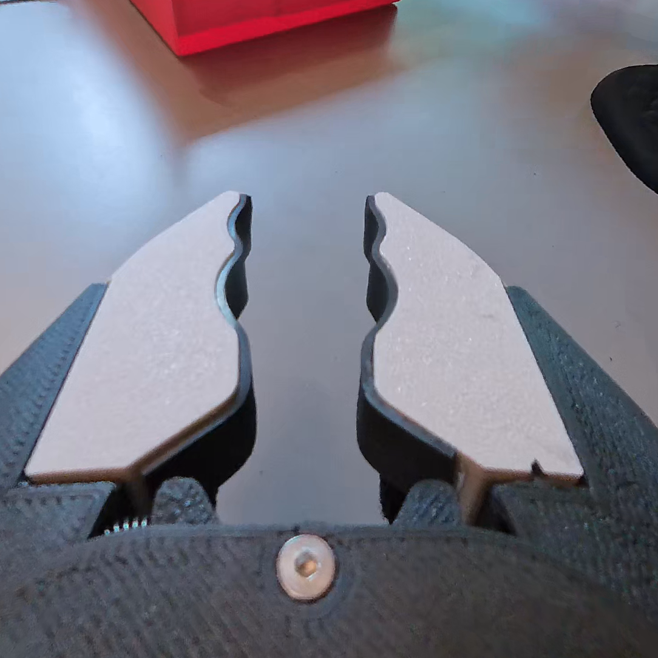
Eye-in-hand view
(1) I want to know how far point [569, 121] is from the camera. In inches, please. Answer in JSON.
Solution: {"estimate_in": 12.0}
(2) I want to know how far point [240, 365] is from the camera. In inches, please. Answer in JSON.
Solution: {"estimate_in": 3.1}
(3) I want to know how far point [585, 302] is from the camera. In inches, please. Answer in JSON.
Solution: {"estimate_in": 9.5}
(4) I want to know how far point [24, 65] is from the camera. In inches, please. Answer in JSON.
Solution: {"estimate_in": 9.8}
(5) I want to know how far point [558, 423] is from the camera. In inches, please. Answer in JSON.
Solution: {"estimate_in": 2.9}
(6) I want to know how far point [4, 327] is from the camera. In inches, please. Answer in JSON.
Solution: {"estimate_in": 7.4}
